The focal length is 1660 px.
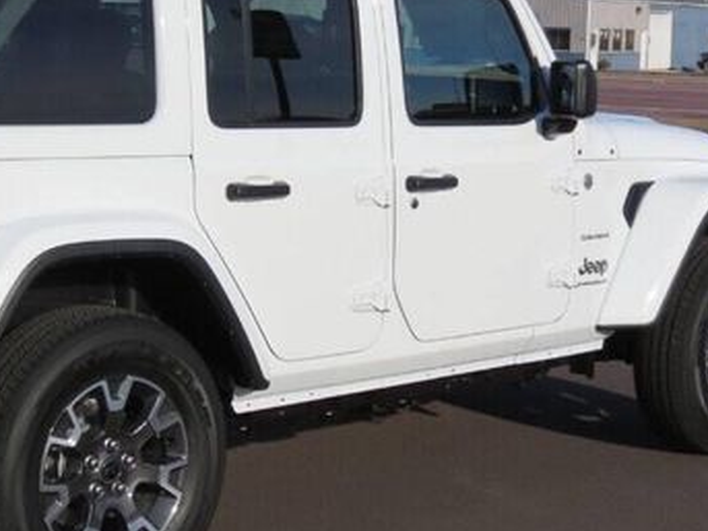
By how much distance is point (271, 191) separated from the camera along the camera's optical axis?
499cm

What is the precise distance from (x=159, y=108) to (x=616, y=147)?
2219 mm

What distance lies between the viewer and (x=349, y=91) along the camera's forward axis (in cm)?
532

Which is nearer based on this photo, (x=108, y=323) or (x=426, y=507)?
(x=108, y=323)

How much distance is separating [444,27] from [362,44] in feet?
1.53

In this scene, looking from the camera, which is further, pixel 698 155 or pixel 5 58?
pixel 698 155

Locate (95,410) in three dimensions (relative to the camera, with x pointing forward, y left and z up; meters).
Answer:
(4.59, 0.72, -0.40)

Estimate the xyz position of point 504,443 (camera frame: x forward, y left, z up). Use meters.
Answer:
(6.91, -0.61, -0.73)

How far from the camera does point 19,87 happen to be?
177 inches

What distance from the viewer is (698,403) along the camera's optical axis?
650 cm

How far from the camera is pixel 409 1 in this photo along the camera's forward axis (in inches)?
219

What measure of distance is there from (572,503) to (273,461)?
117cm

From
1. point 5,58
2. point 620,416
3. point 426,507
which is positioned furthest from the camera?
point 620,416

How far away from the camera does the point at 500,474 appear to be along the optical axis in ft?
21.1

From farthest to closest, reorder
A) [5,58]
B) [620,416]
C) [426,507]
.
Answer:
1. [620,416]
2. [426,507]
3. [5,58]

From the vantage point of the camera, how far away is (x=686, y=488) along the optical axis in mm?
6300

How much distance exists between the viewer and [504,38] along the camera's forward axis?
5942mm

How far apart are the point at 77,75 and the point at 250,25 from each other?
26.0 inches

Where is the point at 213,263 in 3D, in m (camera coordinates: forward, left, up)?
(4.82, 0.41, 0.01)

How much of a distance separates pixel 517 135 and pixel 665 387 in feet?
4.06

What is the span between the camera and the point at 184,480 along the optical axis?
15.7 feet

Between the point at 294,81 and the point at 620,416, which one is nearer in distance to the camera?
the point at 294,81

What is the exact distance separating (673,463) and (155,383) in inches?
107
